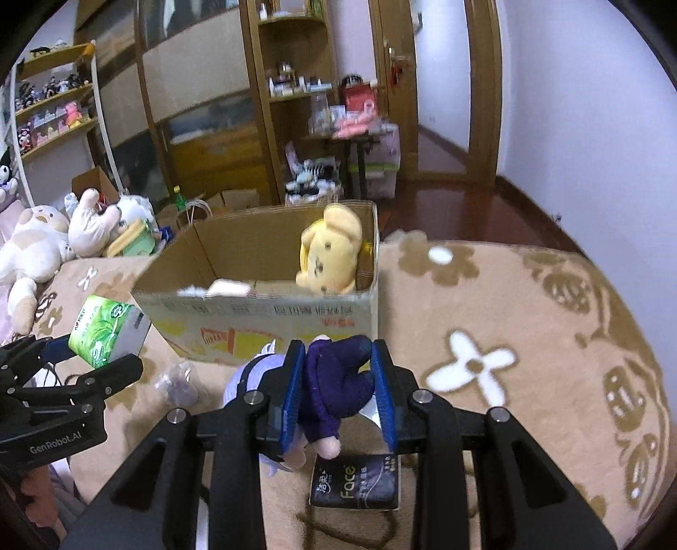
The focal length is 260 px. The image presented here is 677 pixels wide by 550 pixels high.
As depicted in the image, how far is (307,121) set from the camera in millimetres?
1228

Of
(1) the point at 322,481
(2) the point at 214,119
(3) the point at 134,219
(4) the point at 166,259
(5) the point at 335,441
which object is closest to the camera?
(5) the point at 335,441

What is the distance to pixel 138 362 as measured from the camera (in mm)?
130

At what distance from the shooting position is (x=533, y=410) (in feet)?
0.557

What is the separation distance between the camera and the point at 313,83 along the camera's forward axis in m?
1.109

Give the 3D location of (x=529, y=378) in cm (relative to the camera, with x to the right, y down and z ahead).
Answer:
(19.0, 9.6, 19.4)

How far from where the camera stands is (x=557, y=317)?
23.8 cm

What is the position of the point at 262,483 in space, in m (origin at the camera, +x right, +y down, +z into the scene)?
(-0.063, 0.170, 0.164)

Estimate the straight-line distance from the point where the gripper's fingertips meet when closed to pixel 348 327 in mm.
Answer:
62

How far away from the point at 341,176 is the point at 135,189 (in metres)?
1.482

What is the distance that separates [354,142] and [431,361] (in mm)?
1110

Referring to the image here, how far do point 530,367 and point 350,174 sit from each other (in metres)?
1.443

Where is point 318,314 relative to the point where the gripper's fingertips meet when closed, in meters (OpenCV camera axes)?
(-0.014, -0.013, 0.053)

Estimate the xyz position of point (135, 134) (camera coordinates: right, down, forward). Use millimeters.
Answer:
(-1238, -900, 1049)

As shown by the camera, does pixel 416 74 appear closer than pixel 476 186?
Yes

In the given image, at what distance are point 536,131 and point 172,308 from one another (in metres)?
1.906

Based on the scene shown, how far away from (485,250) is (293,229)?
28.4cm

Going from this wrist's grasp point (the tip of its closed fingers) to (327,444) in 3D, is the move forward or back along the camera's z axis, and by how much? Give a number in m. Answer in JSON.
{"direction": "back", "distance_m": 0.027}

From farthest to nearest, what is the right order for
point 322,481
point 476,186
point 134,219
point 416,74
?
point 476,186 → point 416,74 → point 134,219 → point 322,481

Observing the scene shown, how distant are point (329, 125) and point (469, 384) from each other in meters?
1.212

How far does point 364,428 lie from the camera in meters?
0.200

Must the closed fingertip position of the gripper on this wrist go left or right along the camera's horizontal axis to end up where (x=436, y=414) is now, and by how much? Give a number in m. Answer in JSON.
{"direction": "right", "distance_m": 0.028}

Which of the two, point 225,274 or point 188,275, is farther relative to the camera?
point 225,274

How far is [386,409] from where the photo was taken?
2.98 inches

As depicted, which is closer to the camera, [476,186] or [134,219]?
[134,219]

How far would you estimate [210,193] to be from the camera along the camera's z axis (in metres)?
1.384

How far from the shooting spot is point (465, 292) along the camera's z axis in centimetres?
29.9
